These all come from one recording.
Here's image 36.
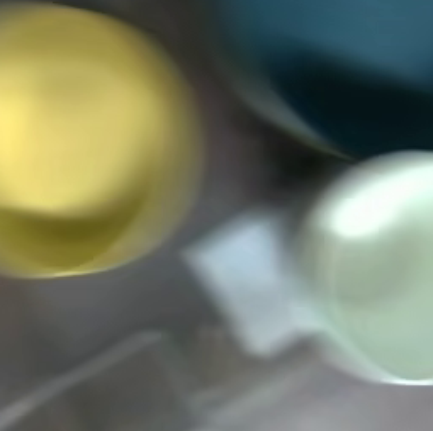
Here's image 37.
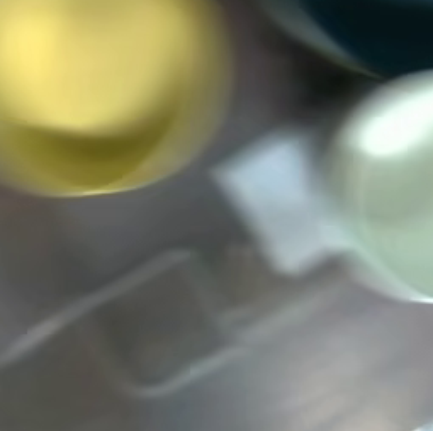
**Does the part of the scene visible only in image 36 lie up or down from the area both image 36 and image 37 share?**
up

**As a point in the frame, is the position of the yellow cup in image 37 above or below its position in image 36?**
above

